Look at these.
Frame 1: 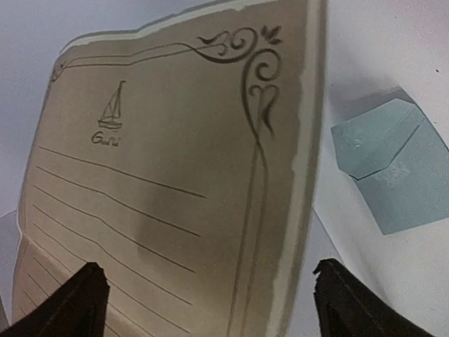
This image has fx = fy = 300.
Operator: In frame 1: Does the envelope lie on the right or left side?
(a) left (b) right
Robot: b
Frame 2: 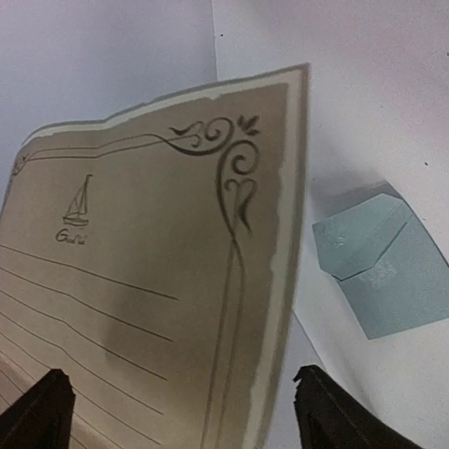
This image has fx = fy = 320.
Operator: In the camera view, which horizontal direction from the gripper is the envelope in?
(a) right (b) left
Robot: a
